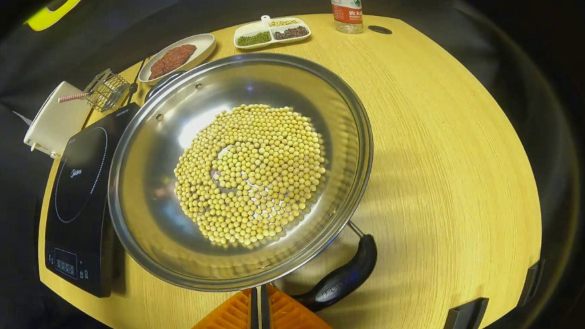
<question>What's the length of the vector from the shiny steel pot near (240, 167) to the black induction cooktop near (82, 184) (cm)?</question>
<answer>27.0 centimetres</answer>
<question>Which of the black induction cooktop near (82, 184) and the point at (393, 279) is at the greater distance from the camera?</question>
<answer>the black induction cooktop near (82, 184)</answer>
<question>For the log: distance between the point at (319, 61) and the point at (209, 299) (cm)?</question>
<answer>40.9 centimetres</answer>
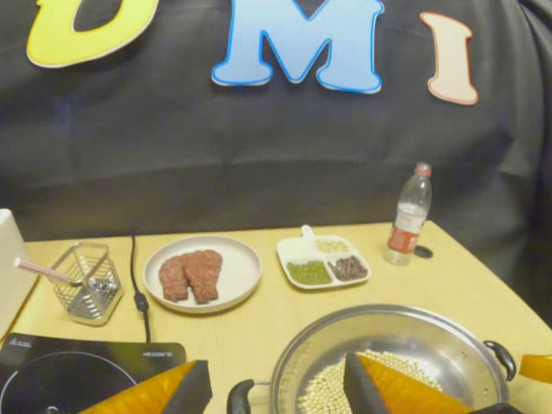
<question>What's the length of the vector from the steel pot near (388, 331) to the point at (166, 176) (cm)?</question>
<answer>54.5 centimetres</answer>
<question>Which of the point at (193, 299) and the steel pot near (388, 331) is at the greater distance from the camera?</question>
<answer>the point at (193, 299)</answer>
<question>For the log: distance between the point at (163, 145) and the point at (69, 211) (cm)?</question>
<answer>30.6 centimetres</answer>
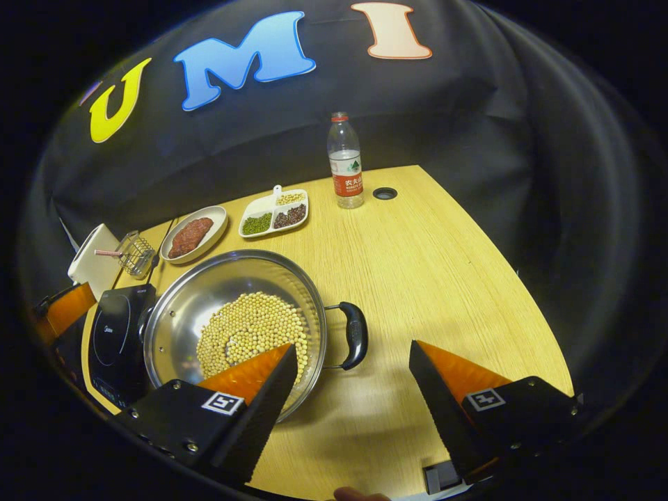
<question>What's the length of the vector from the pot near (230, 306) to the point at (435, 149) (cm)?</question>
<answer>60.3 centimetres</answer>
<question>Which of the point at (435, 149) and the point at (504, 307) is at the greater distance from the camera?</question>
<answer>the point at (435, 149)</answer>
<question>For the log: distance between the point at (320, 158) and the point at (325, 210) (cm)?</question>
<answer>17.8 centimetres</answer>
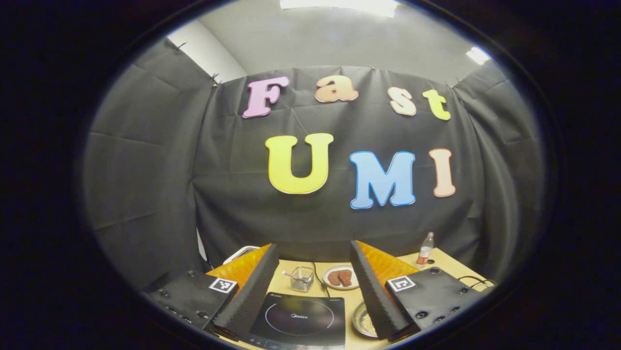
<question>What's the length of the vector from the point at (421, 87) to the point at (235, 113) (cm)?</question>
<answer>140.4 centimetres</answer>
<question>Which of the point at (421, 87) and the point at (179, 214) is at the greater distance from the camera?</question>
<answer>the point at (421, 87)</answer>
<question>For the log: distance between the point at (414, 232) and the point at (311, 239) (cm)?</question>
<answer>64.0 centimetres</answer>
